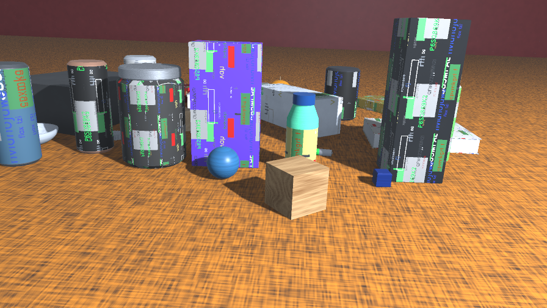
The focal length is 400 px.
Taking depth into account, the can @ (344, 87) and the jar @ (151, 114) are 18 inches apart.
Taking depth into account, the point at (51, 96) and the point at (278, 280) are 22 inches apart.
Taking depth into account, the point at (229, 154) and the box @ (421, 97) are 10 inches apart.
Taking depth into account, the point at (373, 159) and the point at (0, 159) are 21 inches apart.
